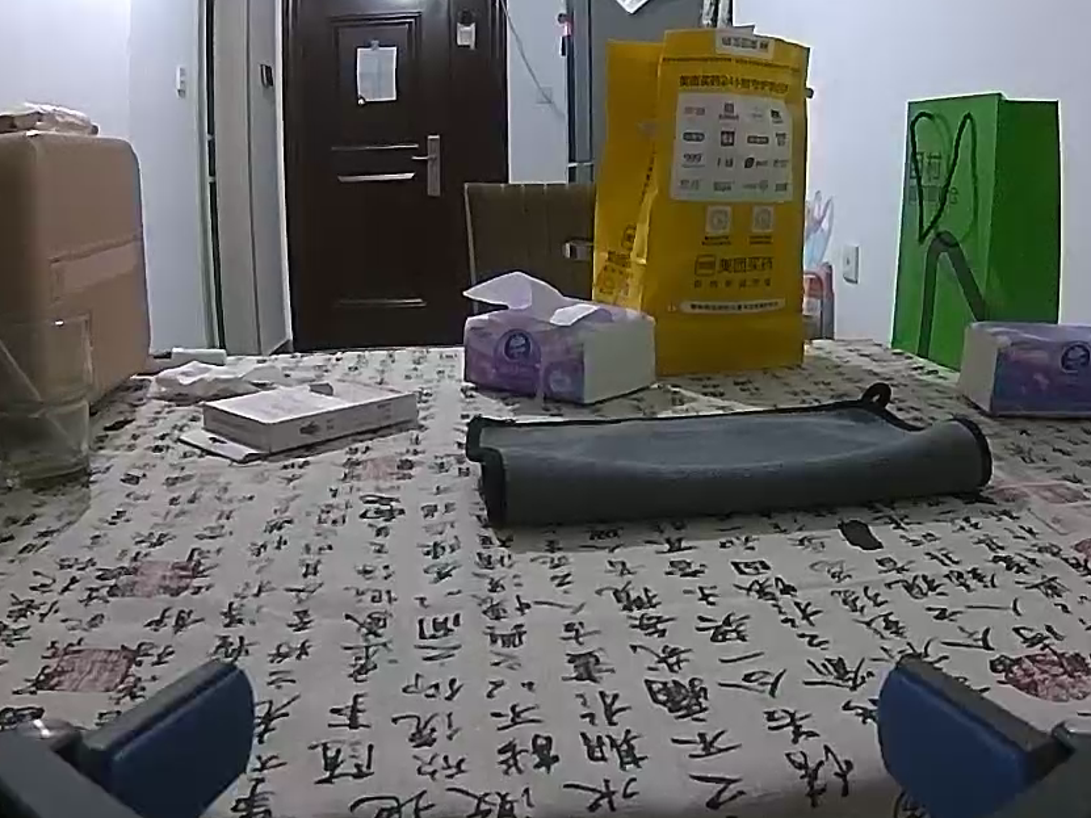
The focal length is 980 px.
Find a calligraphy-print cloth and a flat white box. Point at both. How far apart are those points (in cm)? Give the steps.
Calligraphy-print cloth: at (519, 602), depth ≈ 42.1 cm
Flat white box: at (309, 415), depth ≈ 66.0 cm
Gap in the image plane ≈ 17.9 cm
Depth gap = 66.0 - 42.1 = 23.9 cm
Distance = √(gap in the image plane² + depth gap²) = √(17.9² + 23.9²) = 29.9 cm
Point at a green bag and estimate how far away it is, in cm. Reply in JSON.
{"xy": [977, 229], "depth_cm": 86.4}
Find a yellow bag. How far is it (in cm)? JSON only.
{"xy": [712, 210], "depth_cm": 82.8}
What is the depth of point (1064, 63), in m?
1.302
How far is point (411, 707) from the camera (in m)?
0.334
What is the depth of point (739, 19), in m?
3.199
